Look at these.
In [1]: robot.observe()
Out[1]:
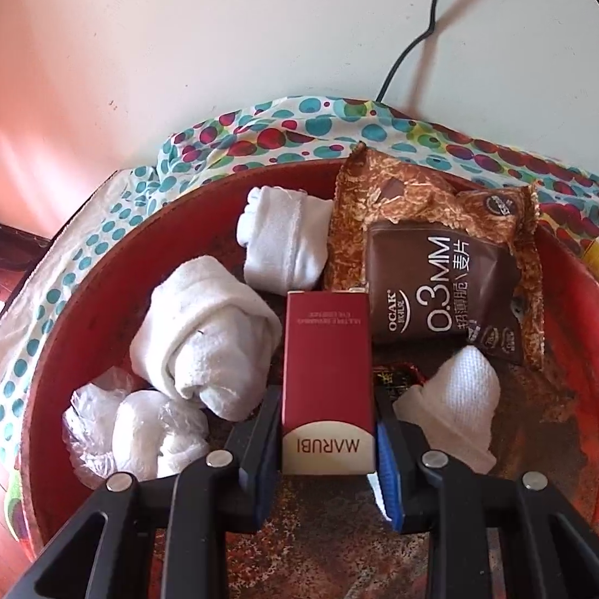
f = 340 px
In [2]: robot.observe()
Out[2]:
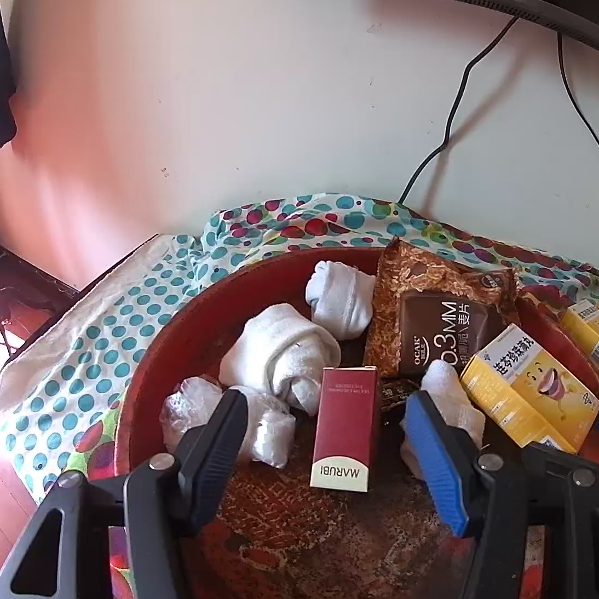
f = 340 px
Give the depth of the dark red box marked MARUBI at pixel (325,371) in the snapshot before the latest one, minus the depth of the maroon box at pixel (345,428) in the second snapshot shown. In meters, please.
-0.055 m.
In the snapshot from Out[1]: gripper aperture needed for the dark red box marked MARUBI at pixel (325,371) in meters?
0.027 m.
